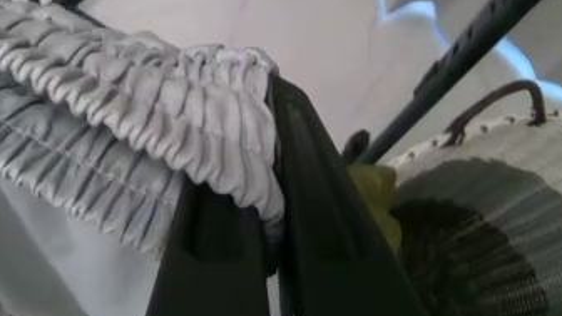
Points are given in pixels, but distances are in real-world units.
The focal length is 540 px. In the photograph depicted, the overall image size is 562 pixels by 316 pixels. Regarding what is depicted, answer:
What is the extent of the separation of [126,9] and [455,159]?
0.786 m

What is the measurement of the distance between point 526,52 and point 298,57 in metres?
0.552

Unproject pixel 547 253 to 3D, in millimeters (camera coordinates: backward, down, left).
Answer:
(-959, 152, -429)

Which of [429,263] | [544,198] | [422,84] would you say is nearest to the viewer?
[422,84]

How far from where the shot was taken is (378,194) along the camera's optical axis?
0.648 metres

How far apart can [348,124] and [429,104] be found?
51.5 centimetres

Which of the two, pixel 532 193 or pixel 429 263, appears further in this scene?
pixel 429 263

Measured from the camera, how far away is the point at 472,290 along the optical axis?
1.062 metres

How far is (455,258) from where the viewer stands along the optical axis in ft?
3.505

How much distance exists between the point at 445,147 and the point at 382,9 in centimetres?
75.9

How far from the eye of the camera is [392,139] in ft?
2.570

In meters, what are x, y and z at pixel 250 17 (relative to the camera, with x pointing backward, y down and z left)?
(-1.265, -0.335, 0.076)

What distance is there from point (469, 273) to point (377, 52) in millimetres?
537

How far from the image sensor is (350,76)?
4.148ft

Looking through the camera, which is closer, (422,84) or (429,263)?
(422,84)

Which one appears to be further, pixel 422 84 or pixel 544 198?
pixel 544 198

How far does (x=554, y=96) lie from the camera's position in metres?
1.365

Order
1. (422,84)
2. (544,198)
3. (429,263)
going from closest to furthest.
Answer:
(422,84), (544,198), (429,263)

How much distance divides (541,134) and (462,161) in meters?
0.115

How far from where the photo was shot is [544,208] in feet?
2.993

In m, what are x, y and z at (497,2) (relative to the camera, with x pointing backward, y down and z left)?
(-0.552, -0.155, -0.212)

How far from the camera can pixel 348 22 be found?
1.330 m

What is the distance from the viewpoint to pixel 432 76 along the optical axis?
2.191 ft
